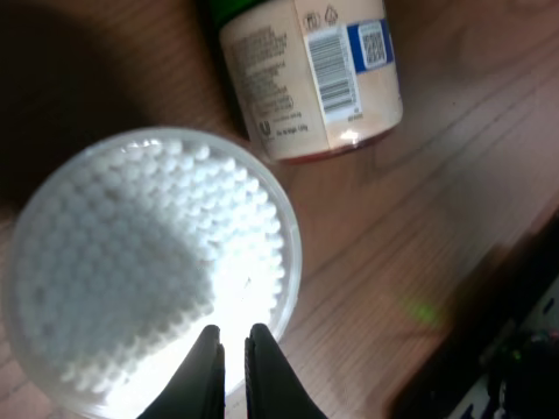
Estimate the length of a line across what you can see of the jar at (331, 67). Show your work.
Physical span ≈ 6.1 cm
Opposite edges: (234, 85), (393, 56)
Span in pixels = √((393 - 234)² + (85 - 56)²) = 162 px
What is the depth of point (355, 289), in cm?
24.0
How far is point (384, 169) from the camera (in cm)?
23.6
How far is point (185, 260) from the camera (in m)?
0.105
